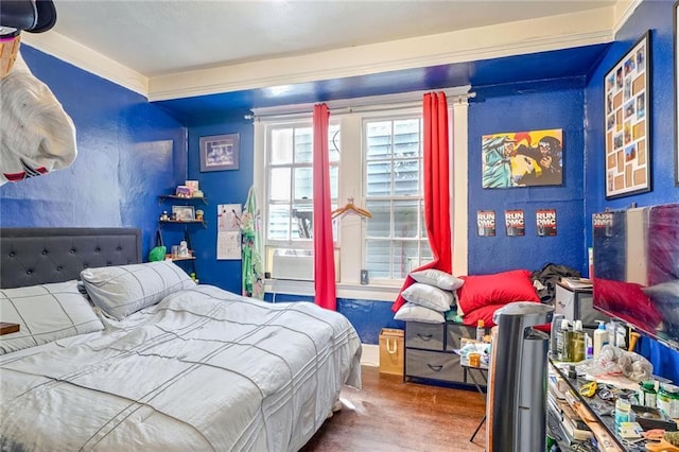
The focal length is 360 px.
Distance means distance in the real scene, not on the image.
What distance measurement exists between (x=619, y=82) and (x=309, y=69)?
85.1 inches

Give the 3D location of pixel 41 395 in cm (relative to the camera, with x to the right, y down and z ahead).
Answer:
(-107, 61, 130)

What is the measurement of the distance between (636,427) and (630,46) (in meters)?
2.03

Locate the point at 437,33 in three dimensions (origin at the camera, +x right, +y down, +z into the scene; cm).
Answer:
(73, -143, 271)

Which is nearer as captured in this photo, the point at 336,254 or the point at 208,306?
the point at 208,306

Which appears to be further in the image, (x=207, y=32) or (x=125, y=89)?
(x=125, y=89)

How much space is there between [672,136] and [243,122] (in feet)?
11.4

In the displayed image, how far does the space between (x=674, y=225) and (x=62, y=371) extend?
96.7 inches

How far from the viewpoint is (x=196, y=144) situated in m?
4.05

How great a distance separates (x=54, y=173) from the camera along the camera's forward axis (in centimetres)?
265

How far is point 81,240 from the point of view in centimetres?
276

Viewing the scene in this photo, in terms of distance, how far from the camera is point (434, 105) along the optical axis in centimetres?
316

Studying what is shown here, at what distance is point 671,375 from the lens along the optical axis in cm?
163

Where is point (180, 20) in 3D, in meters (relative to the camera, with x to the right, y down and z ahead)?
(-1.11, -1.43, 2.54)

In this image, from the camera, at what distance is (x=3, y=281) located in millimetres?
2277

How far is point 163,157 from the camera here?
371cm

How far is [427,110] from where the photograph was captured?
10.4ft

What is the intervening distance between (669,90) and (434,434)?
216cm

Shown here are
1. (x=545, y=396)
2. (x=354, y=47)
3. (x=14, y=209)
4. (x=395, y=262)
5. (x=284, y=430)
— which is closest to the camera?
(x=545, y=396)

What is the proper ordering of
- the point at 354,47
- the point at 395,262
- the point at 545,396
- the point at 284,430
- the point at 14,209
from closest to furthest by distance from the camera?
1. the point at 545,396
2. the point at 284,430
3. the point at 14,209
4. the point at 354,47
5. the point at 395,262

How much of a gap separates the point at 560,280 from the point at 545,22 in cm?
181

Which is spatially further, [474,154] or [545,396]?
[474,154]

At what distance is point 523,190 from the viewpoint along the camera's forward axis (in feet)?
10.0
